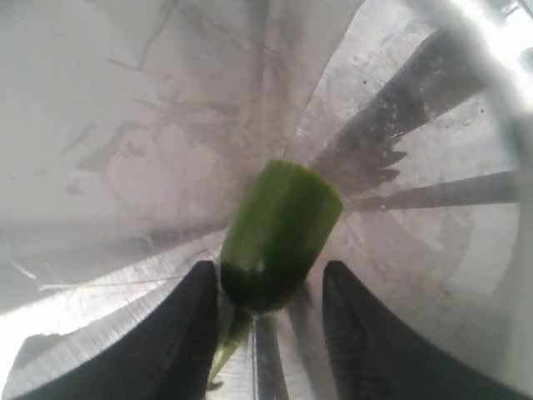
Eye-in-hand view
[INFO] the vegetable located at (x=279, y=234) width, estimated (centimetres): 2.7
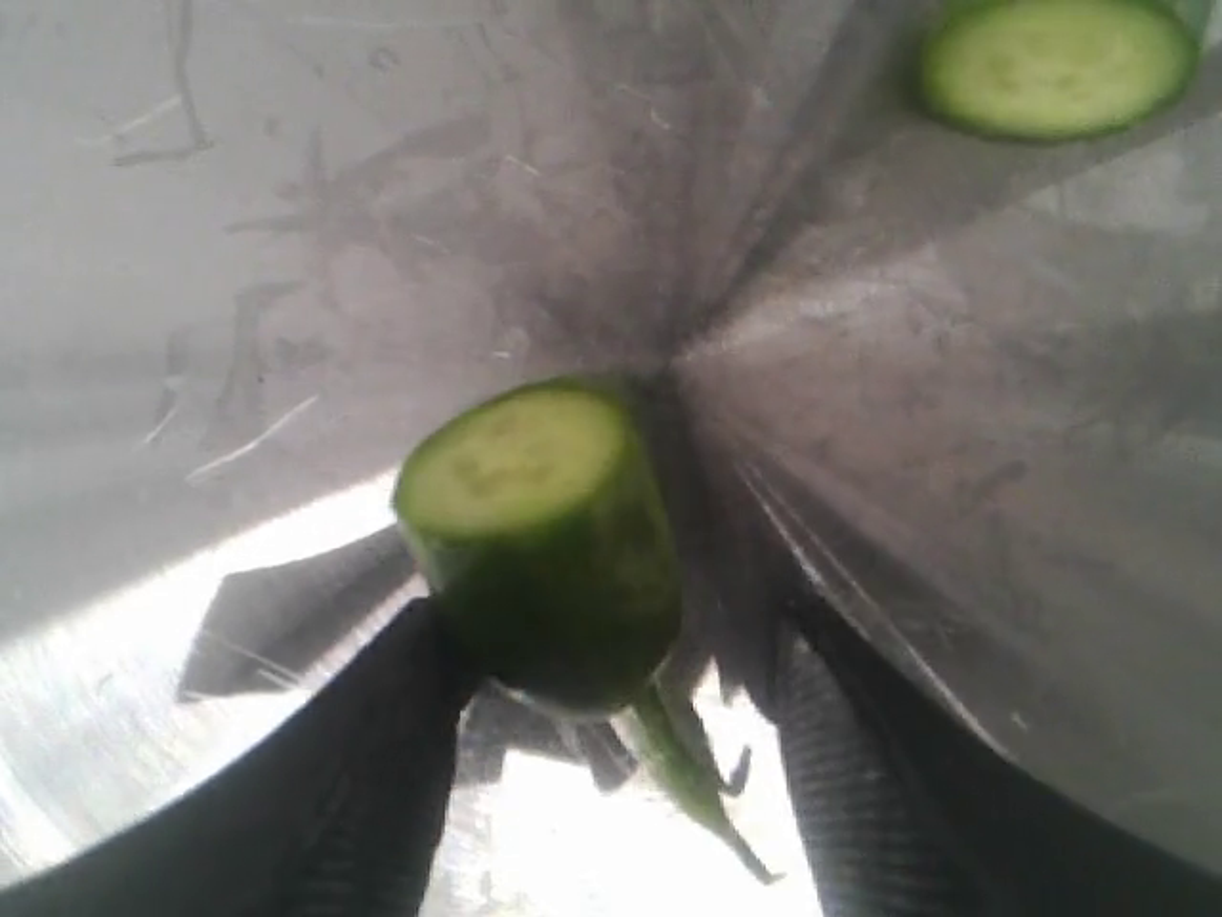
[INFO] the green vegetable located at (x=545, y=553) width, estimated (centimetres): 2.6
